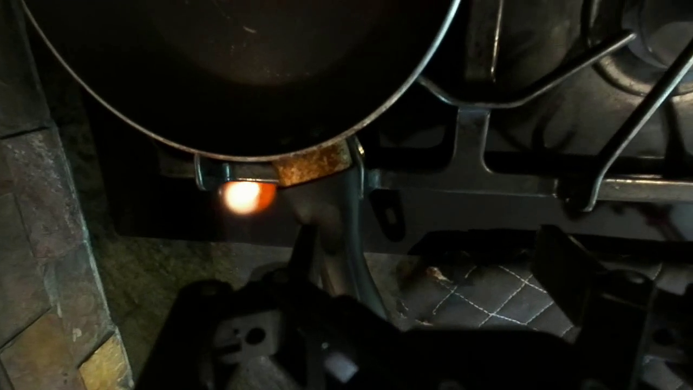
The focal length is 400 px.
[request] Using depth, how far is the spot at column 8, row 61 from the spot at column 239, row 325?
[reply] 29.3 cm
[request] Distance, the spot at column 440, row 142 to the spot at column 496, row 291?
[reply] 10.9 cm
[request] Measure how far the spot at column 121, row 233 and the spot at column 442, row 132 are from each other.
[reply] 27.7 cm
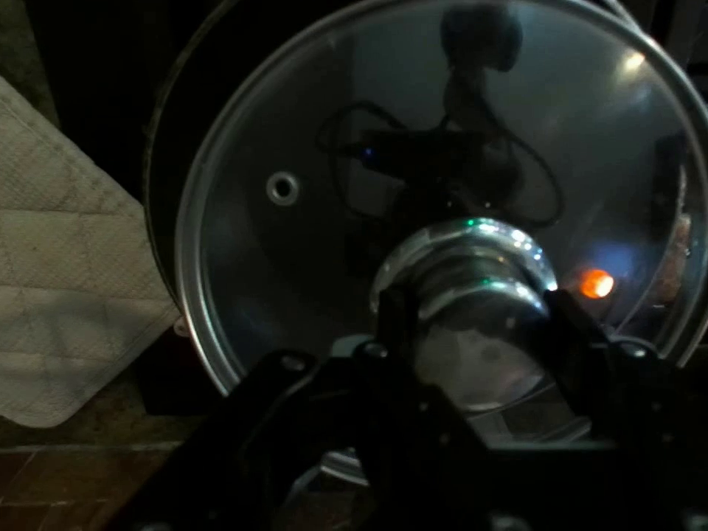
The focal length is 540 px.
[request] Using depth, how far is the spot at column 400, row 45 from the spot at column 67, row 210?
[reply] 22.0 cm
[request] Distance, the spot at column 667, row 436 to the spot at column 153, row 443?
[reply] 38.0 cm
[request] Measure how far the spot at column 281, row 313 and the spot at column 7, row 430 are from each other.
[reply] 30.8 cm
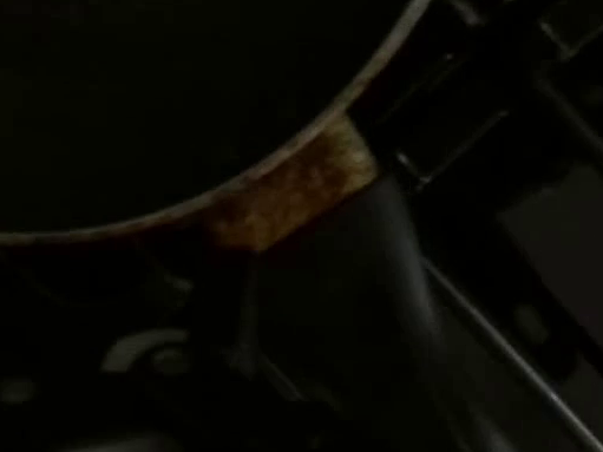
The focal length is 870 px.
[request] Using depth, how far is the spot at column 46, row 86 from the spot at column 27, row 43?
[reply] 1.4 cm
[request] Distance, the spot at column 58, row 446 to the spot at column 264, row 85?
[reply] 10.1 cm
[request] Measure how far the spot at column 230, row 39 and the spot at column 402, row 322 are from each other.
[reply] 7.6 cm
